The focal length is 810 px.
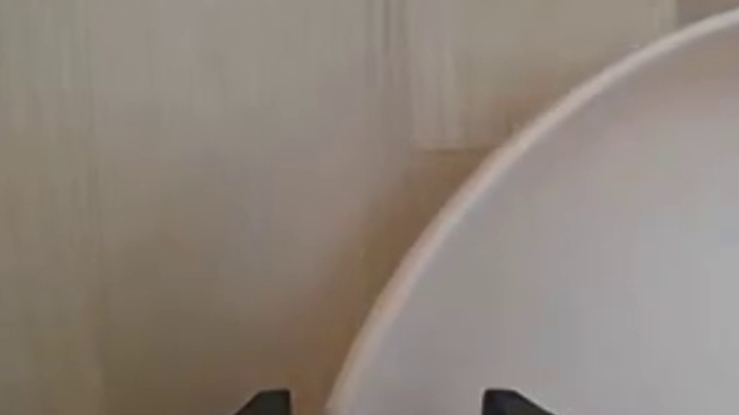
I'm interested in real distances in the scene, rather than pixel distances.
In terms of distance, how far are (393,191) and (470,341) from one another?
25 millimetres

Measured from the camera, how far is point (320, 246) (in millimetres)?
118

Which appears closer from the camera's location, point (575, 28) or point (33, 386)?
point (33, 386)

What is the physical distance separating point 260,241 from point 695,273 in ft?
0.23

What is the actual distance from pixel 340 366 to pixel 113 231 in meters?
0.04

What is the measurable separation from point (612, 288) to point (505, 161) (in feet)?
0.10

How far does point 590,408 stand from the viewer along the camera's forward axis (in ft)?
0.41

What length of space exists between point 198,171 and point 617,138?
0.06 meters

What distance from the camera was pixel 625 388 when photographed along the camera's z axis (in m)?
0.13

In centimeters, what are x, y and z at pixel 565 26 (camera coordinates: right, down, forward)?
(3.0, -2.7, 13.0)

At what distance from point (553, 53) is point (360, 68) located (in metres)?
0.03

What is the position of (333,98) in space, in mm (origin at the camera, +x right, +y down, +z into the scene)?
(-5, -15, 119)

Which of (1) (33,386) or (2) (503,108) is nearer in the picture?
(1) (33,386)

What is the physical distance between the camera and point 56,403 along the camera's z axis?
0.350 ft

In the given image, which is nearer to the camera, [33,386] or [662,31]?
[33,386]

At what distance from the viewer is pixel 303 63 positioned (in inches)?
4.66

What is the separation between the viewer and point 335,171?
0.390ft

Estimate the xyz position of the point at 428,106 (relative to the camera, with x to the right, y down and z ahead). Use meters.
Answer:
(0.008, -0.015, 0.123)

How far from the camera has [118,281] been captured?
0.11m

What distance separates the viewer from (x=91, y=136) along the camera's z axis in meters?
0.11

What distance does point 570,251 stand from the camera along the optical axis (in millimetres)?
125
